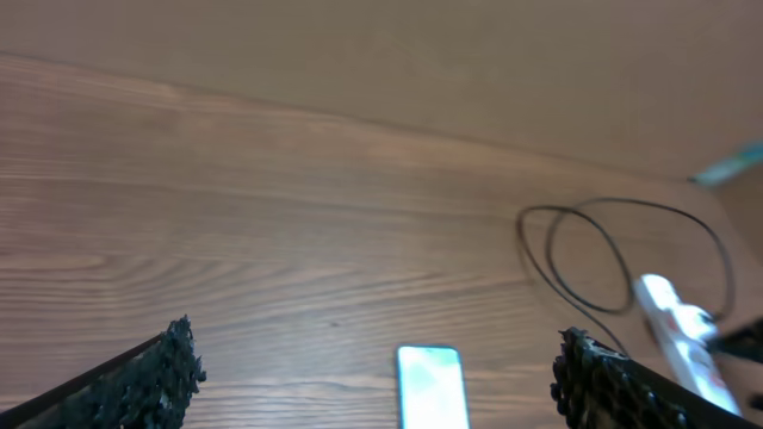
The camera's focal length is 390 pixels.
[request] how much distance between gripper fingers and the phone
A rough figure will do.
[reply] 36 cm
